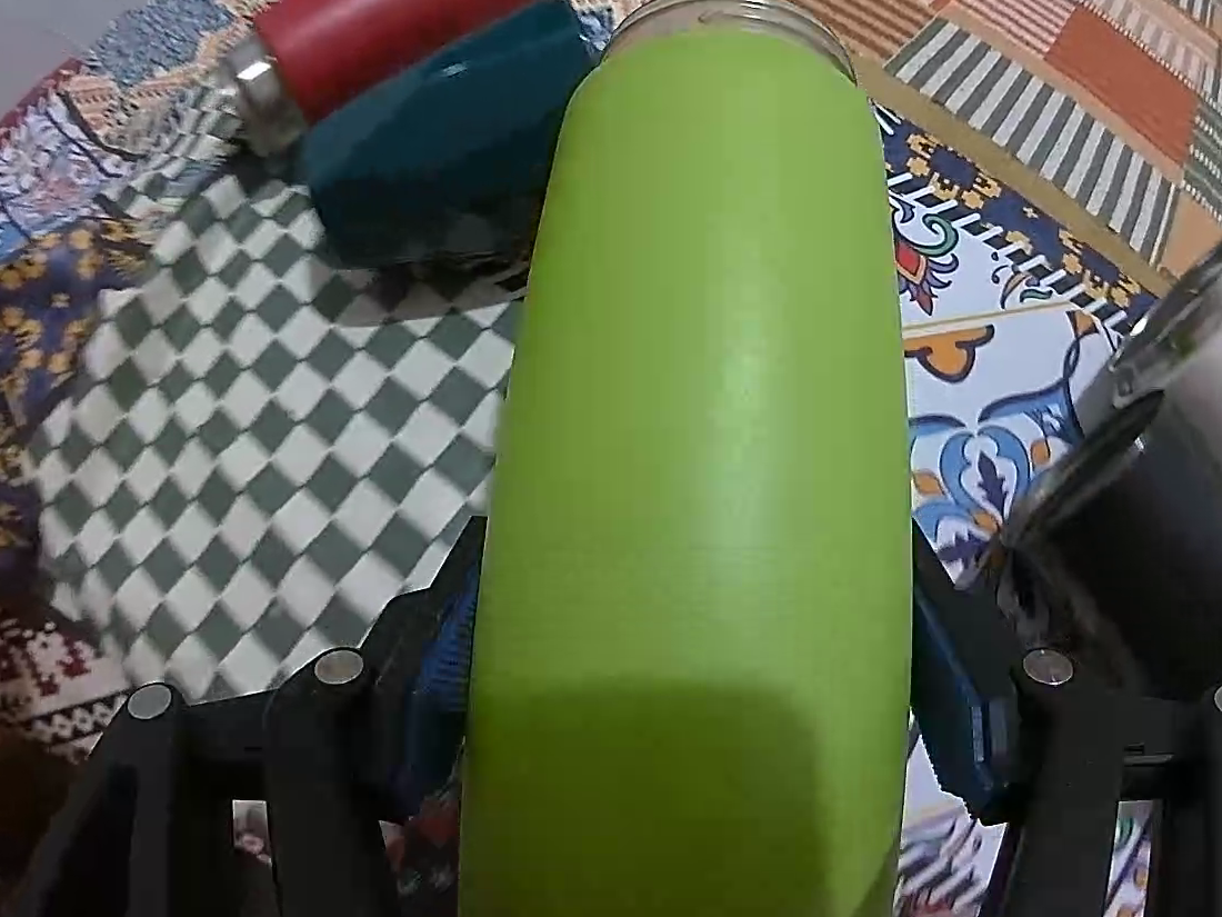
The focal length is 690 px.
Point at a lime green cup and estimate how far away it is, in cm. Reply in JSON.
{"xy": [691, 663], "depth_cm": 7.0}
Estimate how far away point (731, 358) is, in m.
0.09
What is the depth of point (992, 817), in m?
0.06
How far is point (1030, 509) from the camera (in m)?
0.18
